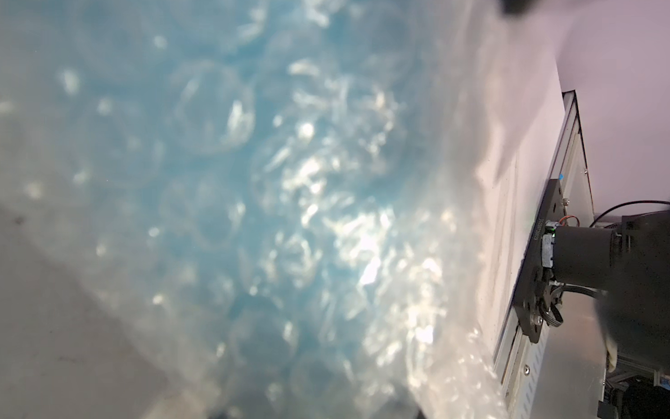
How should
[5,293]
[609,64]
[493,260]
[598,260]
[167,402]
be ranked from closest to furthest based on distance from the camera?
[5,293], [167,402], [493,260], [598,260], [609,64]

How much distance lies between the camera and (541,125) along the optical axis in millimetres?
394

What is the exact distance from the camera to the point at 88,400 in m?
0.085

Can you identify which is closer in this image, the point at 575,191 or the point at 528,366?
the point at 528,366

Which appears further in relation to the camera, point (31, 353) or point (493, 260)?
point (493, 260)

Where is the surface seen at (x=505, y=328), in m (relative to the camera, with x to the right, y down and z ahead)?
(0.164, 0.106, 0.309)

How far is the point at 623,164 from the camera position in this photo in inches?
22.84

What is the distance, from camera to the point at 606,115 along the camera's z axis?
528mm

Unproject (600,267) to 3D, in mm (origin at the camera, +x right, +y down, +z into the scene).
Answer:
(279, 55, 336)

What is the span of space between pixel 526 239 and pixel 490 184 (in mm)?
117

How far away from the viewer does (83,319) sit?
8.2cm

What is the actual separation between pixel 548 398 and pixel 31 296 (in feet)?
1.683

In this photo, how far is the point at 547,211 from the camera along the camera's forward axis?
385 mm

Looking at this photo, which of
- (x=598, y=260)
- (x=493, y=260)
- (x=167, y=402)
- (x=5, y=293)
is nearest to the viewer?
(x=5, y=293)

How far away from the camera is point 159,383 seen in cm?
9.7

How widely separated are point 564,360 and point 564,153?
281 millimetres

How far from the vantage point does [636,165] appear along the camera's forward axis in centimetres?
57.1

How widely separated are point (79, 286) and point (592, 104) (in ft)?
2.300

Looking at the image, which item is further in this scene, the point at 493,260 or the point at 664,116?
the point at 664,116

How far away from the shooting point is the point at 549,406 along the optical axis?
16.11 inches

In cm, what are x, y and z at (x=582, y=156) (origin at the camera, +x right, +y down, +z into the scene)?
(46.5, -9.7, 58.1)

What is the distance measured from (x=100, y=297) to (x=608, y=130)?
738 mm

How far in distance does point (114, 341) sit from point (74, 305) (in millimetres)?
15
